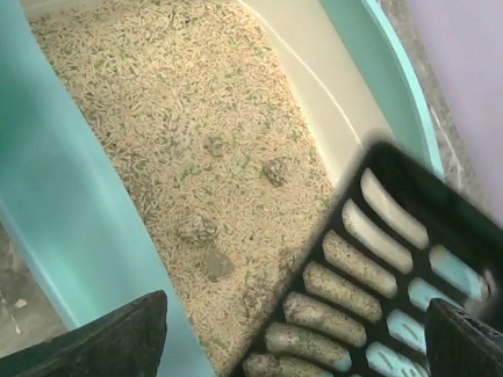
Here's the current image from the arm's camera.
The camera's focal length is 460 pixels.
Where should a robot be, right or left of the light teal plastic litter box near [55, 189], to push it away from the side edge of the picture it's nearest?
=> left
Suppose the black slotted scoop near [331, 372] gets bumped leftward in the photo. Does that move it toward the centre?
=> yes
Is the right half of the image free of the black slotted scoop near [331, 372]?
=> no
